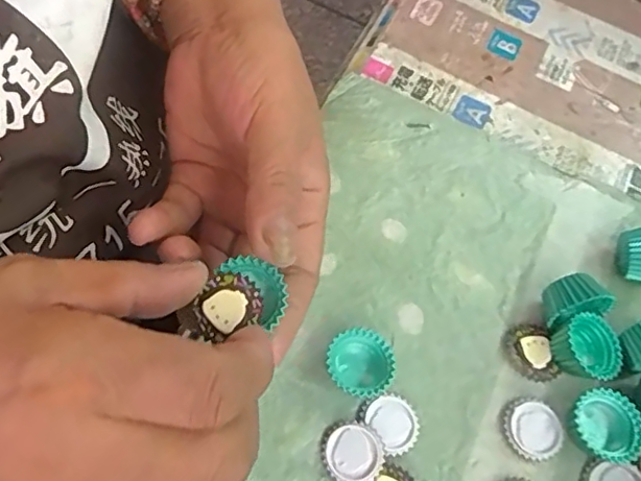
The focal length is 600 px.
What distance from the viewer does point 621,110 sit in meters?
0.393

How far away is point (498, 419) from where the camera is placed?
0.309 meters

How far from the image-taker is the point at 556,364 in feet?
1.043

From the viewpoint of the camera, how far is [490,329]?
325 millimetres

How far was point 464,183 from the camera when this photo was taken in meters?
0.354

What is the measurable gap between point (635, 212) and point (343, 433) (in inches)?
8.48

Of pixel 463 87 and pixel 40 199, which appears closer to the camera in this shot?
pixel 40 199

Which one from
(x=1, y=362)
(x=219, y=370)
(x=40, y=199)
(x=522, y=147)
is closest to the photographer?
(x=1, y=362)

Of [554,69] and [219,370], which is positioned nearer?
[219,370]

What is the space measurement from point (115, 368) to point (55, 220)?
14.2 centimetres

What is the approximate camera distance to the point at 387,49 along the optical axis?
38.0 cm

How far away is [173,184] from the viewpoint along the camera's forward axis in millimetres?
280

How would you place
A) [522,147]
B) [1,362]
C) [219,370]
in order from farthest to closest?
1. [522,147]
2. [219,370]
3. [1,362]

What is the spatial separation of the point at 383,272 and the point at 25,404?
0.209m

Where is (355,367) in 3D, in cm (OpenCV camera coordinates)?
(1.6, 6.2, 30.2)

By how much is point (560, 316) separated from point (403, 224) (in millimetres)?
90

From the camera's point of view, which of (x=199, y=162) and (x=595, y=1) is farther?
(x=595, y=1)

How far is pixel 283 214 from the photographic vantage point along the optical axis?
23.8 centimetres

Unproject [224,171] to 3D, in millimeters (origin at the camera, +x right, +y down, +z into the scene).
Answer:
(-46, -33, 284)

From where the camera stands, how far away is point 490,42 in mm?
397

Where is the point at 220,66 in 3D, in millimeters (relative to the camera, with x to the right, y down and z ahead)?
(-44, -77, 259)

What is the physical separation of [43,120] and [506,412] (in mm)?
253

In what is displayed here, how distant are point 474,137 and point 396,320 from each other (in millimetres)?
123
